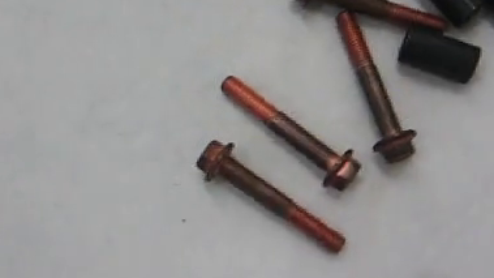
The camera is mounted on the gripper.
Test: the sleeves at <441, 54> width greater than 4 cm? Yes or no?
No.
How far away does the bolts at <274, 200> sit from the point where this was shot?
28.3 cm.
what depth is the sleeves at <441, 54> at
Somewhere near 29.1 cm.
What size is the sleeves at <441, 54> along its longest edge?
Around 3.4 cm, longest side.
